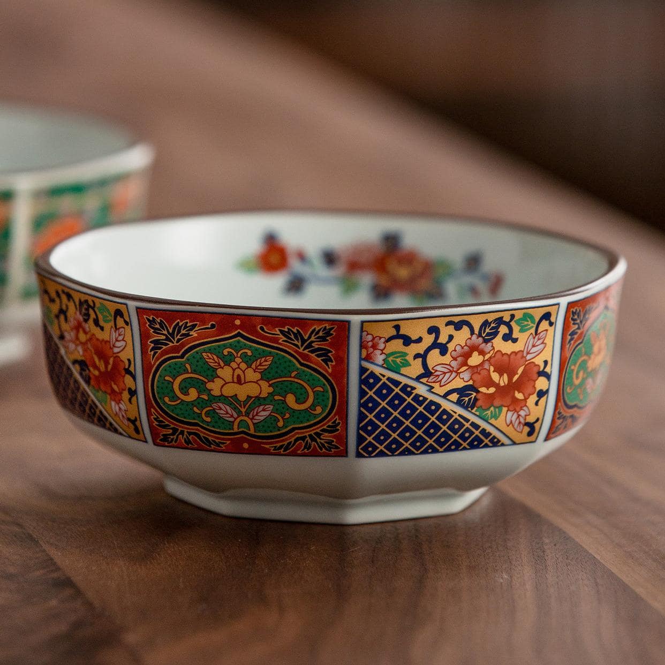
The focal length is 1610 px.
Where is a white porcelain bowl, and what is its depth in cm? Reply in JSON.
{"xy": [327, 355], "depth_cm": 39.0}
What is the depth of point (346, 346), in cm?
38.9
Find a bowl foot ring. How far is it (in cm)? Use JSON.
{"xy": [323, 505], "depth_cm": 42.4}
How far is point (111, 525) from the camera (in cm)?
42.7
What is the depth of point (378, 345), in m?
0.390
